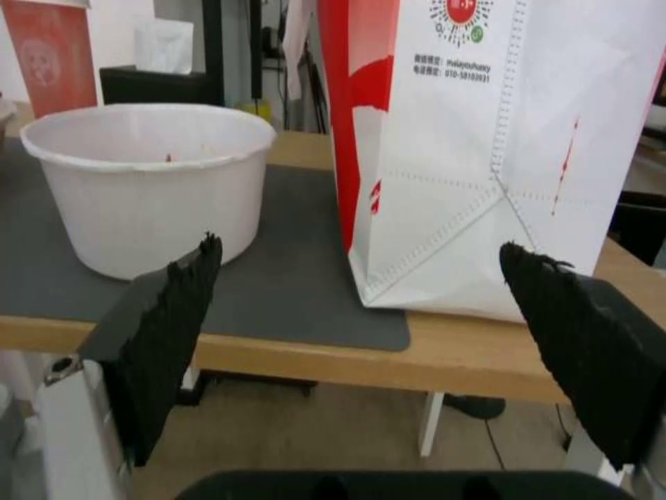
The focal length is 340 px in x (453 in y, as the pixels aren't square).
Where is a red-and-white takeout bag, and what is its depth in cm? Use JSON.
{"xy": [451, 153], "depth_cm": 26.9}
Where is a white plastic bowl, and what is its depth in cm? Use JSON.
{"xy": [149, 181], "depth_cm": 26.6}
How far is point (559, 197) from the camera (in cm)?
27.6
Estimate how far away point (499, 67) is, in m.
0.253
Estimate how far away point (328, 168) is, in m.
0.644
